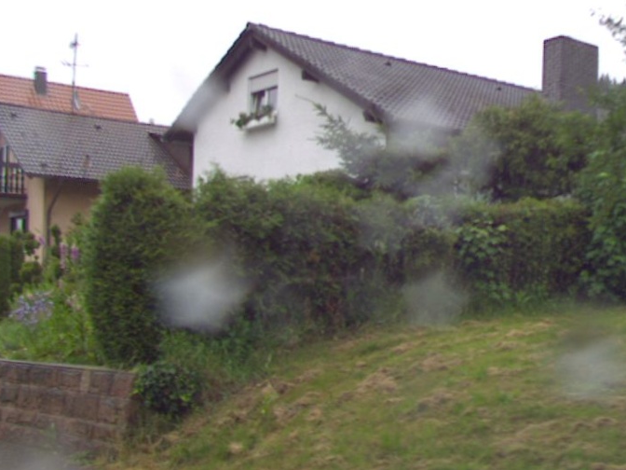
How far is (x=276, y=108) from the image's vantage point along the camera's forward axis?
900 inches

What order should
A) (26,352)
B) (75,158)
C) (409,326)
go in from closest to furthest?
(409,326) < (26,352) < (75,158)

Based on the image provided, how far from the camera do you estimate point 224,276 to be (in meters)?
10.1

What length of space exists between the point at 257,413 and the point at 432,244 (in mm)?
4032

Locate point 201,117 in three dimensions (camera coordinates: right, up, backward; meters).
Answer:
(-2.89, 3.04, -25.52)

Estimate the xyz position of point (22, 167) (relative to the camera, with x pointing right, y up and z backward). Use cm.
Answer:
(-919, 207, -3143)

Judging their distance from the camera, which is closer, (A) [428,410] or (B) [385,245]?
(A) [428,410]

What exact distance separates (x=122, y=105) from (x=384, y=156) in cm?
3898

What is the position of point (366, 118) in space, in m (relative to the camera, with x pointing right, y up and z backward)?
(1.12, 2.29, -19.17)

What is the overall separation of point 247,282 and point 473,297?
3.47 metres

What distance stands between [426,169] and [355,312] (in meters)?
4.69

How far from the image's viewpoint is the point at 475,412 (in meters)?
7.55

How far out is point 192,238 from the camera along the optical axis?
32.0ft

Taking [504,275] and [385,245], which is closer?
[385,245]

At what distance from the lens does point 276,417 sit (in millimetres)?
8627

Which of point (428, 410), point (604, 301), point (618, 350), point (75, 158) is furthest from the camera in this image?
point (75, 158)

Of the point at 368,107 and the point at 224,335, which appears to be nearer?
the point at 224,335

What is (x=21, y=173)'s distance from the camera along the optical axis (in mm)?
31051

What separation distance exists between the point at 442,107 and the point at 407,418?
13.3 m

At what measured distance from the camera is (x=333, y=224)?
1079 cm

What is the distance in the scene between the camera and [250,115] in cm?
2349

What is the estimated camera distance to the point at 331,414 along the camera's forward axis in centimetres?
844

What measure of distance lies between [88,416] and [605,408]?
5161 mm
